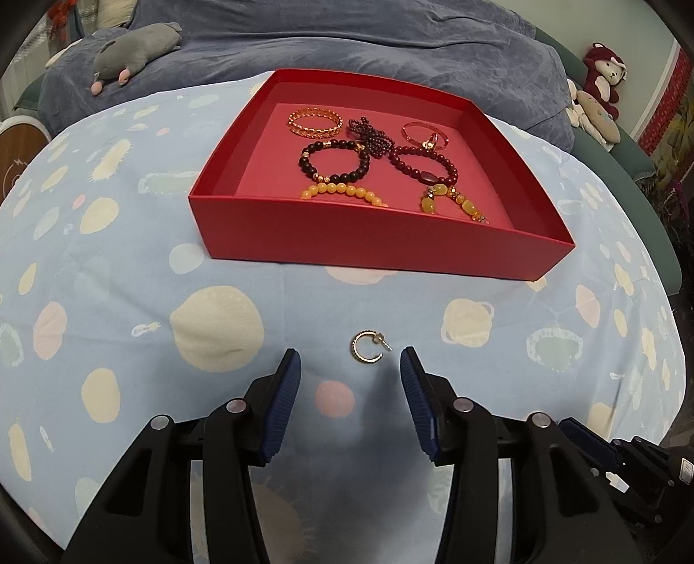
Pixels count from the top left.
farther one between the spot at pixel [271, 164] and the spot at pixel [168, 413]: The spot at pixel [271, 164].
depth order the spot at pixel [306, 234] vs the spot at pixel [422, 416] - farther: The spot at pixel [306, 234].
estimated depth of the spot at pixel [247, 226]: 13 cm.
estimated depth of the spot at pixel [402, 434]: 12 cm.
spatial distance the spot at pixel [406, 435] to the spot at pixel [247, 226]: 13 cm.
